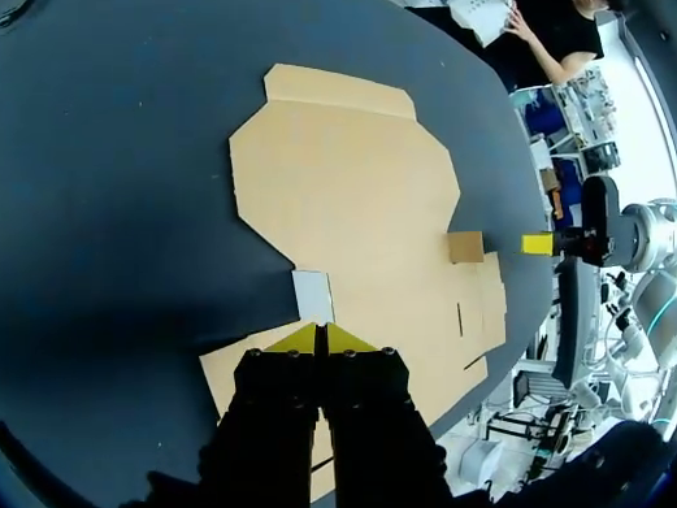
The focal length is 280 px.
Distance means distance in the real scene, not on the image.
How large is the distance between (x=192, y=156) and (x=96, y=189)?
0.240ft

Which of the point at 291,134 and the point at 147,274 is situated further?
the point at 291,134

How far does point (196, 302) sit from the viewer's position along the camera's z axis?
0.157 metres

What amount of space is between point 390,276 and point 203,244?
158 mm

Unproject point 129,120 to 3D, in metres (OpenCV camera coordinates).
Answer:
(-0.146, -0.090, 0.133)

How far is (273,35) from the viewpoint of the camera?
0.198 meters

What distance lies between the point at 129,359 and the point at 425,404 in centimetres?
28.0

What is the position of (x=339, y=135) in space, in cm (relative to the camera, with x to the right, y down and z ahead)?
(0.2, -10.4, 22.6)

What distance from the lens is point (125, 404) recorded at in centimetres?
12.0

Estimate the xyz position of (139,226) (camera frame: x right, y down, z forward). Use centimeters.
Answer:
(-12.5, -1.4, 13.9)

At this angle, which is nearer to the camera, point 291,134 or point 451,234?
point 291,134

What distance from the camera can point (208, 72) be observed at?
165mm

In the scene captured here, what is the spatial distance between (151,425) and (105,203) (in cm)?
15.3

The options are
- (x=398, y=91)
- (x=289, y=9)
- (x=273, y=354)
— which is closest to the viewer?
(x=273, y=354)

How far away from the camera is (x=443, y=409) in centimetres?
27.6

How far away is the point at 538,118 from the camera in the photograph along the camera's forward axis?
2.897m

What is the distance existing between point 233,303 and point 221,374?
0.165ft

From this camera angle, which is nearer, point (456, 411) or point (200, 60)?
point (200, 60)

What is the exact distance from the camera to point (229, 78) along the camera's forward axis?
0.574ft

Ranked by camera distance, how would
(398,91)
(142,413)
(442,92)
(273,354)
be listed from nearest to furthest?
(273,354) < (142,413) < (398,91) < (442,92)

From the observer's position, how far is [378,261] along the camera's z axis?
0.237 metres

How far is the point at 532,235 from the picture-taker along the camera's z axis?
0.858ft

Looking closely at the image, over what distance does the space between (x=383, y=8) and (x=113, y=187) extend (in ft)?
1.488
